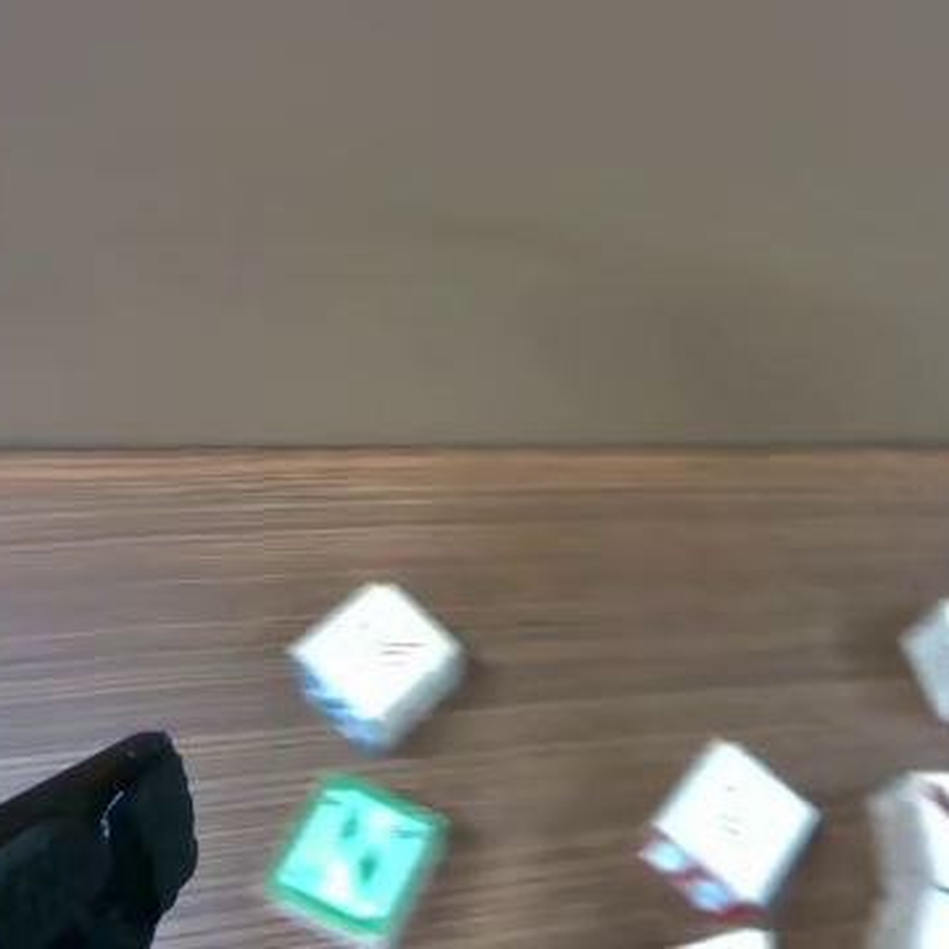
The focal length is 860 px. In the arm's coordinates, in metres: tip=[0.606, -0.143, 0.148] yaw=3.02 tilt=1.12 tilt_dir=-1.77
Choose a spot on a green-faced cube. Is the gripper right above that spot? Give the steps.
Green-faced cube: at (362, 858)
Spot straight below the gripper: below the picture
Offset right in the picture ≈ -0.034 m
Offset up in the picture ≈ 0.018 m
Picture right, in the arm's axes = (cos(yaw), sin(yaw)) = (cos(3.02), sin(3.02)) = (-0.993, 0.121)
Picture up, in the arm's axes = (-sin(yaw), cos(yaw)) = (-0.121, -0.993)
Move = offset right × picture right + offset up × picture up = -0.034 × (-0.993, 0.121) + 0.018 × (-0.121, -0.993) = (0.032, -0.022) m
Target = tip + move = (0.606, -0.143) + (0.032, -0.022) = (0.638, -0.165) m
Distance to move = √(0.032² + (-0.022)²) = 0.039 m
Lined up (within 0.02 m)? 0.039 ≥ 0.02, so no
